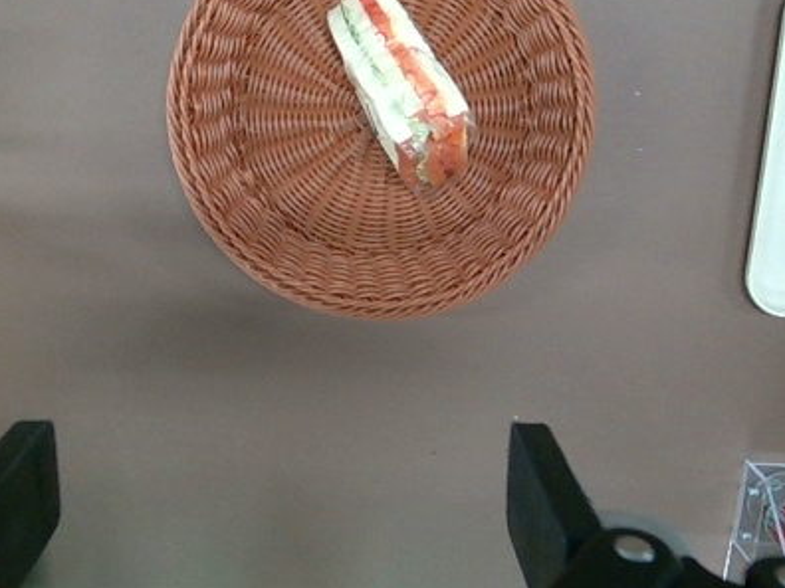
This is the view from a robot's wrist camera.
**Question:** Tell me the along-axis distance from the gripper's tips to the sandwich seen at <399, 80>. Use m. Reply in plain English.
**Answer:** 0.321 meters ahead.

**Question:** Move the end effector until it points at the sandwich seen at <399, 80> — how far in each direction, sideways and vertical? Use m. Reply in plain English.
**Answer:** 0.046 meters to the right and 0.066 meters up, then it's aligned.

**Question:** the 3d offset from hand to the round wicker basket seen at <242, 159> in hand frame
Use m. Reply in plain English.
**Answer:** Travel 0.063 meters to the left, 0.005 meters up and 0.419 meters forward.

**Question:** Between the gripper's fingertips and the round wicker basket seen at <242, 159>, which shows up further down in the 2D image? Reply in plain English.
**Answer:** In the 2D image, the gripper's fingertips appear further down.

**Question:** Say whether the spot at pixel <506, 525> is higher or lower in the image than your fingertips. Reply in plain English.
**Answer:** The spot at pixel <506, 525> is lower in the image.

